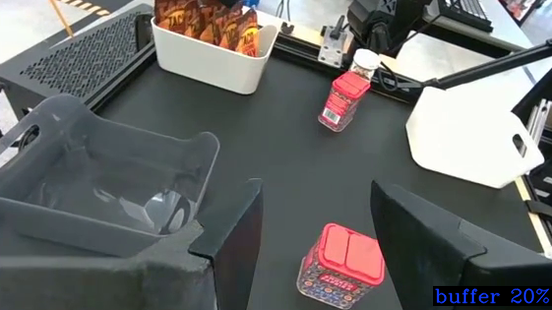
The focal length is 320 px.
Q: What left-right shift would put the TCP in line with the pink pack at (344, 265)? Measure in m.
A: The lateral move that lines the hand up with the pink pack at (344, 265) is 0.043 metres right.
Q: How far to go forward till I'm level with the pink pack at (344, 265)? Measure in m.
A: The approach depth from the fingertips to the pink pack at (344, 265) is about 0.145 metres.
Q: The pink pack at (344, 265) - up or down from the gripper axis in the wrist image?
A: To be aimed dead at the pink pack at (344, 265), I should move in my camera view down.
